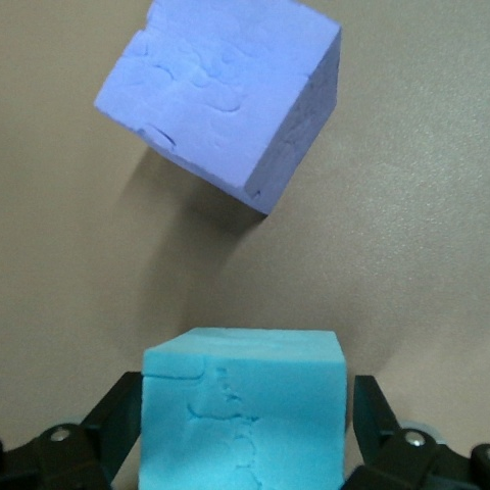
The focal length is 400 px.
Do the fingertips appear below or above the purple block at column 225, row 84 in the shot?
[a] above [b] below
[b] below
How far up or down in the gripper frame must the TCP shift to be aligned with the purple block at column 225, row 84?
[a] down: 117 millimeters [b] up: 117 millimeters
[b] up: 117 millimeters
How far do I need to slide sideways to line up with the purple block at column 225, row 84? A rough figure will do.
Left: 5 millimeters
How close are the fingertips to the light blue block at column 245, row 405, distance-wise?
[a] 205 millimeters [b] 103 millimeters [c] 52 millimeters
[c] 52 millimeters
